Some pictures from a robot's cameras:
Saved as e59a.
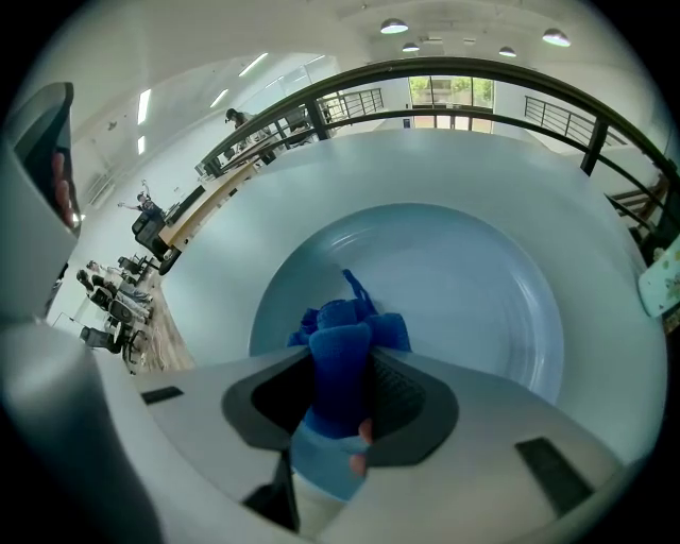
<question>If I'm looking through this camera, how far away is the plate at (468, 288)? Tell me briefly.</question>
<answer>The plate at (468, 288) sits 115 mm from the camera.</answer>
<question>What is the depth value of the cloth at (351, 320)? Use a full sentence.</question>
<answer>In this image, the depth of the cloth at (351, 320) is roughly 102 mm.</answer>
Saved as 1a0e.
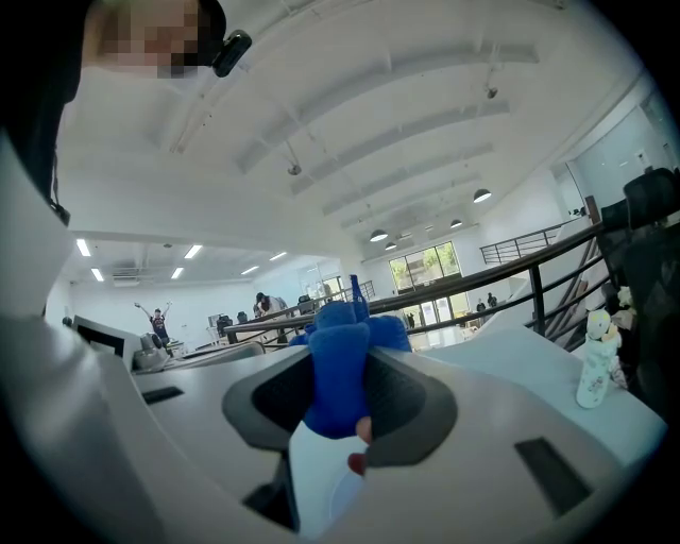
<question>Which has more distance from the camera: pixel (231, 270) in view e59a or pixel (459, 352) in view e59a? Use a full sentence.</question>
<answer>Of the two, pixel (459, 352) in view e59a and pixel (231, 270) in view e59a, the farther is pixel (231, 270) in view e59a.</answer>
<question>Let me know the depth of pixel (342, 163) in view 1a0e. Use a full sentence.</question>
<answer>Seen from the camera, pixel (342, 163) in view 1a0e lies at a depth of 3056 mm.</answer>
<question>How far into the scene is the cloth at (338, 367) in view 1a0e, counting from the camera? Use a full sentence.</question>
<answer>Relative to the camera, the cloth at (338, 367) in view 1a0e sits at a depth of 82 mm.</answer>
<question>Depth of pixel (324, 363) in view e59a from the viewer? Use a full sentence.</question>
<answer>The distance between the camera and pixel (324, 363) in view e59a comes out to 84 mm.</answer>
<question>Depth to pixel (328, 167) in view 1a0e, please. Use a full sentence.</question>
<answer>From the lens, pixel (328, 167) in view 1a0e is about 3151 mm away.</answer>
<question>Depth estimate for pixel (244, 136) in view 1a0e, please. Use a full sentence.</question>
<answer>Judging by eye, pixel (244, 136) in view 1a0e is 1794 mm from the camera.</answer>
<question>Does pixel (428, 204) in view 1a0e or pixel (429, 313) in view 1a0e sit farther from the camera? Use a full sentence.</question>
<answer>When pixel (428, 204) in view 1a0e and pixel (429, 313) in view 1a0e are compared by camera distance, the farther is pixel (429, 313) in view 1a0e.</answer>
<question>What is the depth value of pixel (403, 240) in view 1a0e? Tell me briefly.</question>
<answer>The depth of pixel (403, 240) in view 1a0e is 6105 mm.</answer>
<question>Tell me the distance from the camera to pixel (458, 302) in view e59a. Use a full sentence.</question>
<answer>The distance from the camera to pixel (458, 302) in view e59a is 114 mm.</answer>
